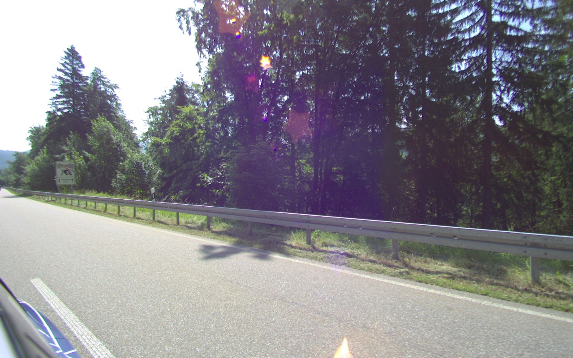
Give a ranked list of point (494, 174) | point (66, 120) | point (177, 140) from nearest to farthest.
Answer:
point (494, 174), point (177, 140), point (66, 120)

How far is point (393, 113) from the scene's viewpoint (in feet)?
67.1

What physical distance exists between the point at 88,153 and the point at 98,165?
3.98 meters

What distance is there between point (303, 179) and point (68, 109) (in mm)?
51488

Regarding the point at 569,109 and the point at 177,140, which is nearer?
the point at 569,109

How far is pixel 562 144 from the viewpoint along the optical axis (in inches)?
903

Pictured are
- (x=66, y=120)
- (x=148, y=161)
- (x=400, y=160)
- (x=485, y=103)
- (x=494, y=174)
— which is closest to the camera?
(x=494, y=174)

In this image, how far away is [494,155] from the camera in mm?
21695

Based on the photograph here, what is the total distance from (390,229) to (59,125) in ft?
218

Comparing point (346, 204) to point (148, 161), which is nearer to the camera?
point (346, 204)

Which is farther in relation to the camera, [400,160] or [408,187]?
[408,187]

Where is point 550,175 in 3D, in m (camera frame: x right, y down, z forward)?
(22.63, -0.19, 25.06)

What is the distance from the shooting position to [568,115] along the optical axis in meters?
22.3

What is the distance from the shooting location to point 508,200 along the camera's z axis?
19056mm

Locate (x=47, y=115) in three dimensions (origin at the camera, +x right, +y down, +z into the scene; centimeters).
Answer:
(-4419, -1141, 5598)

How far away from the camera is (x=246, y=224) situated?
10.8 metres

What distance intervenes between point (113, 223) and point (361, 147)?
14.6 metres

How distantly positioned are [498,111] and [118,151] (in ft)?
142

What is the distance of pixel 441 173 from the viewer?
22.1 m

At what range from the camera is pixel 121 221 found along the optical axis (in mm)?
12370

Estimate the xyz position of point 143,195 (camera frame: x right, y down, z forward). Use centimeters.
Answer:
(-1650, 201, 3554)

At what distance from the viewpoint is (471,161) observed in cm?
2483

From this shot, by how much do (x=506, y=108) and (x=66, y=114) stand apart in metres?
69.3
